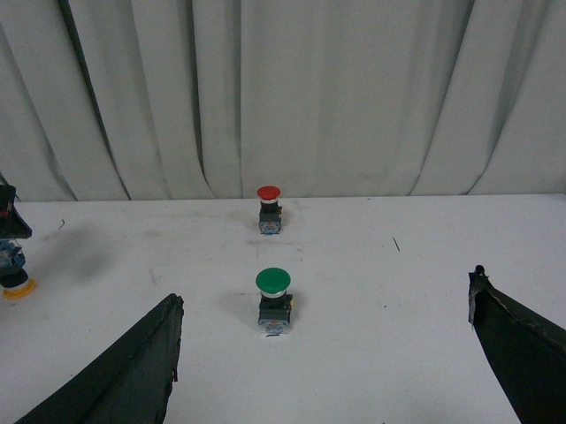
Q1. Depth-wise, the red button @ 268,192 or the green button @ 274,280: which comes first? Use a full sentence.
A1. In the comparison between the red button @ 268,192 and the green button @ 274,280, the closer to the camera is the green button.

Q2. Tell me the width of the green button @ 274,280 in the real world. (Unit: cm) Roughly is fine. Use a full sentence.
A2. To grasp the green button @ 274,280, the gripper must open about 4 cm.

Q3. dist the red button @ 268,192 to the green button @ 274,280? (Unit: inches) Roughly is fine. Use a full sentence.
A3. The distance separating the red button @ 268,192 and the green button @ 274,280 is roughly 8 in.

